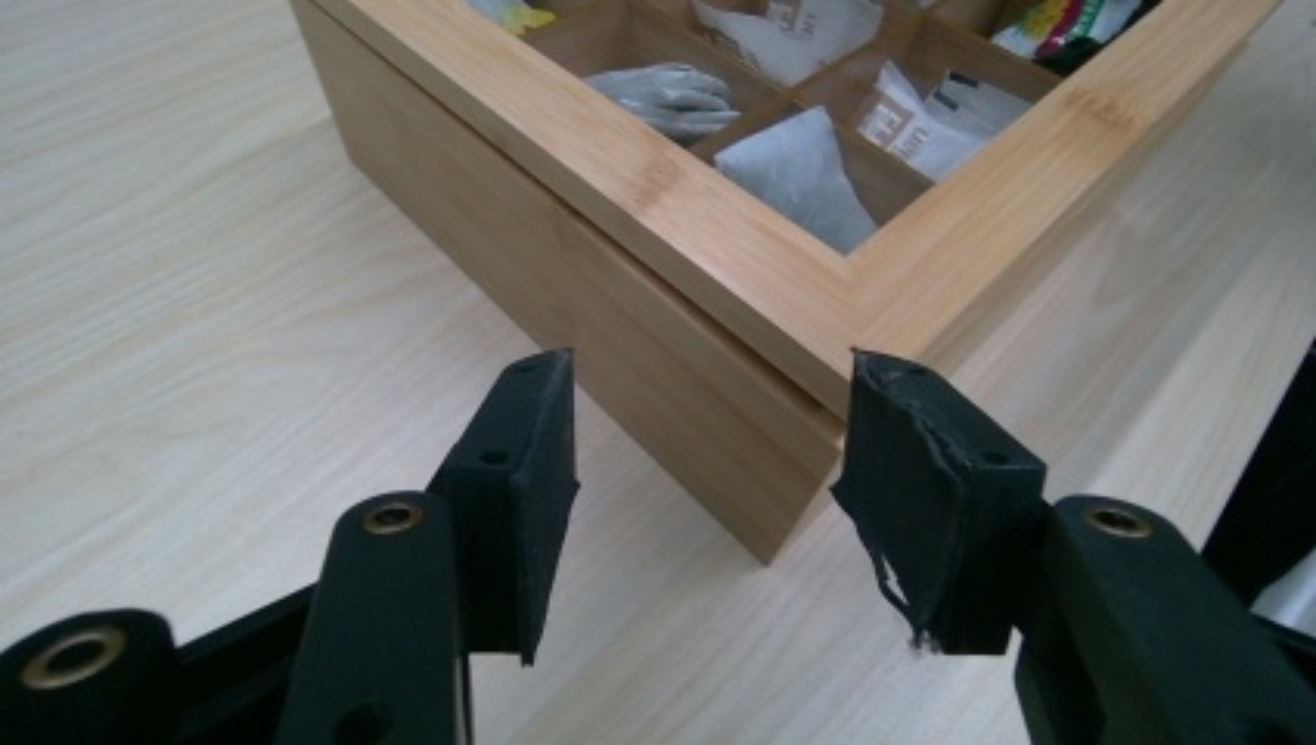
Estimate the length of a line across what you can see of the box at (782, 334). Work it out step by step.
Actual size ≈ 12.6 cm
Opposite edges: (782, 88), (782, 541)
Apparent size = 541 − 88 = 453 px
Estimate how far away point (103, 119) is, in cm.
28.2
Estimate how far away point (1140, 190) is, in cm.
29.3
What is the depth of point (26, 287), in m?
0.232
